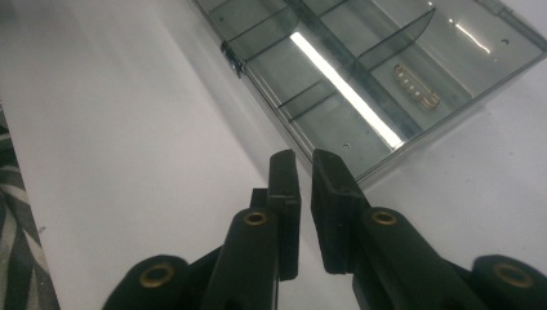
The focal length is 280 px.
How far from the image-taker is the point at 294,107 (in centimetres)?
18.6

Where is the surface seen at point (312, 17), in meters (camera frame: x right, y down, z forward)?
(0.029, -0.100, 0.204)

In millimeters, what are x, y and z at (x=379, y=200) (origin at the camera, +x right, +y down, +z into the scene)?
(62, 27, 163)

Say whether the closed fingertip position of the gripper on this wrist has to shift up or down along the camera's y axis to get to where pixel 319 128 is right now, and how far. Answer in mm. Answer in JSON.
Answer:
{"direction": "up", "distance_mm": 23}

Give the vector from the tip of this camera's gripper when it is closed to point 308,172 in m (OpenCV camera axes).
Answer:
(0.013, 0.004, 0.059)

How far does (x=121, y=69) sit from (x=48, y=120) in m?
0.067

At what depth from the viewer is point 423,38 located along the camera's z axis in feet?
0.626

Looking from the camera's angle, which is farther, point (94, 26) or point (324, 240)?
point (94, 26)

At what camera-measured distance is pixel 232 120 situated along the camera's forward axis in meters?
0.192

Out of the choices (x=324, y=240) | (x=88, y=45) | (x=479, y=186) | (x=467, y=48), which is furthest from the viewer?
(x=88, y=45)

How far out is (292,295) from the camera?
15.3 cm

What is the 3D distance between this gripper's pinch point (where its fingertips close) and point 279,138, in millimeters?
73

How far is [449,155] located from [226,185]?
0.136 metres

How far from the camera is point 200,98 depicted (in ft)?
0.657

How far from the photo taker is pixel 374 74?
0.612ft

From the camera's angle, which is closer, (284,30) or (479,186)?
(479,186)

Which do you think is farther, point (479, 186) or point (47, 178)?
point (47, 178)

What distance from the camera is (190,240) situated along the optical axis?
0.557 ft

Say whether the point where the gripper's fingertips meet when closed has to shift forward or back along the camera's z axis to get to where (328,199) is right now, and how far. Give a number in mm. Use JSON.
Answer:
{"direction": "back", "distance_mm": 35}

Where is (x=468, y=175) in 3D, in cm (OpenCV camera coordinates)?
(11.3, 1.2, 16.1)

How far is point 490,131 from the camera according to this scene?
6.58 inches

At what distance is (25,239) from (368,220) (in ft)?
0.736

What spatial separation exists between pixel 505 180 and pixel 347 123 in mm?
93

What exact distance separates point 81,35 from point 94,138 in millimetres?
101

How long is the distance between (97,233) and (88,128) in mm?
78

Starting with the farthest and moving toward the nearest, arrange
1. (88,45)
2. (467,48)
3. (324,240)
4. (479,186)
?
1. (88,45)
2. (467,48)
3. (479,186)
4. (324,240)

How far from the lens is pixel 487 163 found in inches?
6.37
